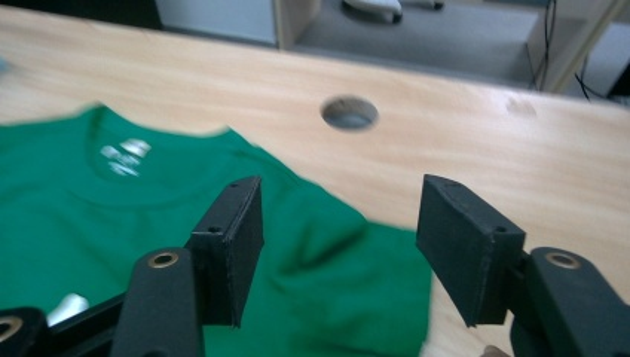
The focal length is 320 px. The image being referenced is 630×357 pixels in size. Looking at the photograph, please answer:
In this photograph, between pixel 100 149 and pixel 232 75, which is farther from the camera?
pixel 232 75

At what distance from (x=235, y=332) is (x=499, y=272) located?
0.446 ft

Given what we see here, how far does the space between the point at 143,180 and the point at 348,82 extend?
0.658 feet

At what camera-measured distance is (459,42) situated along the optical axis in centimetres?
156.1

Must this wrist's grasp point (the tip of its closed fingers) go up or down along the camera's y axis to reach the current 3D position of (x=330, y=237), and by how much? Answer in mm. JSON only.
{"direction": "down", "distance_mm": 30}

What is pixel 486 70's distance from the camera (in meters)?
1.399

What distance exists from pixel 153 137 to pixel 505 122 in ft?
0.967

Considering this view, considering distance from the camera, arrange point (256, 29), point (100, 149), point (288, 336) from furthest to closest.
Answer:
point (256, 29) → point (100, 149) → point (288, 336)

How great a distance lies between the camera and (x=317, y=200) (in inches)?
8.61

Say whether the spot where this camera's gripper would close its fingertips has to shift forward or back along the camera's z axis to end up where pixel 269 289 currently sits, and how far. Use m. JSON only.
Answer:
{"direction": "forward", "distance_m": 0.065}

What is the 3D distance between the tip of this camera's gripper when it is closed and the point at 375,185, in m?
0.121

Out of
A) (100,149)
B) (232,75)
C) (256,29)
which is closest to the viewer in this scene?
(100,149)

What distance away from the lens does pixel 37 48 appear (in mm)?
359

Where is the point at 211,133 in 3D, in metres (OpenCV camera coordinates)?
(-0.084, -0.037, 0.264)

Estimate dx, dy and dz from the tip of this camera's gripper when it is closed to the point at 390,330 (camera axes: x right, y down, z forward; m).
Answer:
(0.030, 0.071, 0.051)

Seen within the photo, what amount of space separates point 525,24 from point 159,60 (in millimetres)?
1987

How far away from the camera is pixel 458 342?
6.30 inches

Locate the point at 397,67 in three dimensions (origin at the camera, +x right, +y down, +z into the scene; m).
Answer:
(0.363, -0.482, 1.407)

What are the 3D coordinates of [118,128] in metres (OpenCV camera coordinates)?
(-0.163, -0.041, 0.267)

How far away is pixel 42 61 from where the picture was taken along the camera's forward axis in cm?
34.0

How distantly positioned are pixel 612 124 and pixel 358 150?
223mm

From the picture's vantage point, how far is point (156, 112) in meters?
0.283

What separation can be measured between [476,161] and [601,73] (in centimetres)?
149.0

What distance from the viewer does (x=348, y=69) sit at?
33.0cm

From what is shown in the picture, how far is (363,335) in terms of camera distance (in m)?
0.162

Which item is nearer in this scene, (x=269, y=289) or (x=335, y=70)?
(x=269, y=289)

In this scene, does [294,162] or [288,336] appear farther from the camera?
[294,162]
